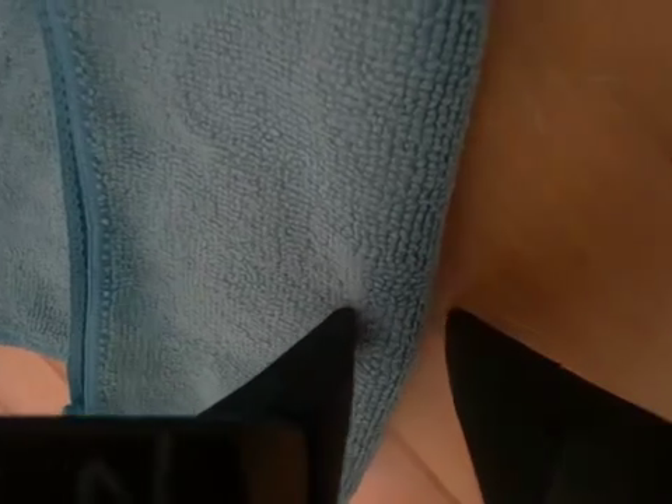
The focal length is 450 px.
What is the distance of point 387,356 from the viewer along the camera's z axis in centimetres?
10.4

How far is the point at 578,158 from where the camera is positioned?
0.246ft

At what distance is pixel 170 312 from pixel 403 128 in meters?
0.085

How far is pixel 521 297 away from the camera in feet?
0.292

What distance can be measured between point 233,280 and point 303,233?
2.5 centimetres

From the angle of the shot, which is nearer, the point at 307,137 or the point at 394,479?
the point at 307,137

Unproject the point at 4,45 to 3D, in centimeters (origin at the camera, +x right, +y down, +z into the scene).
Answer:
(-8.7, -5.4, 12.5)

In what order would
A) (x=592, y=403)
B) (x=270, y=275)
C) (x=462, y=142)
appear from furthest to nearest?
(x=270, y=275) > (x=462, y=142) > (x=592, y=403)

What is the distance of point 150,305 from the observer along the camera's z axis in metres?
0.133

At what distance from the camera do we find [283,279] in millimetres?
109

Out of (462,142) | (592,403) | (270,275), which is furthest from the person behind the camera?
(270,275)

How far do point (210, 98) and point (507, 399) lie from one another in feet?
0.276

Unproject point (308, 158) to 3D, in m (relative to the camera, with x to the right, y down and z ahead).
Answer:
(-0.005, -0.019, 0.094)

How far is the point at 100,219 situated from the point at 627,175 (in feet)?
0.415

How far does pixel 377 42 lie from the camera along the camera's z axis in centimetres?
7.9

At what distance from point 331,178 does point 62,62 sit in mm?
77

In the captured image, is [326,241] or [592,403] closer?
[592,403]

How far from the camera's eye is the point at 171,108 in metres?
0.106

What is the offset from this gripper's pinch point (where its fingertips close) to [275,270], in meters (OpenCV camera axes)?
(-0.032, -0.016, 0.000)

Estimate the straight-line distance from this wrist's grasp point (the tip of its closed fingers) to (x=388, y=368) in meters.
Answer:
0.010

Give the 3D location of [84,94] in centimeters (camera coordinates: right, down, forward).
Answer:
(-6.2, -3.9, 11.7)

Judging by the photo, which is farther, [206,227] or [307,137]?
[206,227]

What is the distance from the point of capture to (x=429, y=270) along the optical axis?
92 mm

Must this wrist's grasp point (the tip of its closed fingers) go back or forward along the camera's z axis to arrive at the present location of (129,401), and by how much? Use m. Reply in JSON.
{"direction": "forward", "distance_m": 0.042}

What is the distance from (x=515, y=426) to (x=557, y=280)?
0.030 m

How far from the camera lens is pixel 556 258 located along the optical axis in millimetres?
83

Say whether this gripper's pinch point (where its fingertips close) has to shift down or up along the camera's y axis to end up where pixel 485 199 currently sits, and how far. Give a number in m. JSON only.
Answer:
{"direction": "up", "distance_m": 0.030}
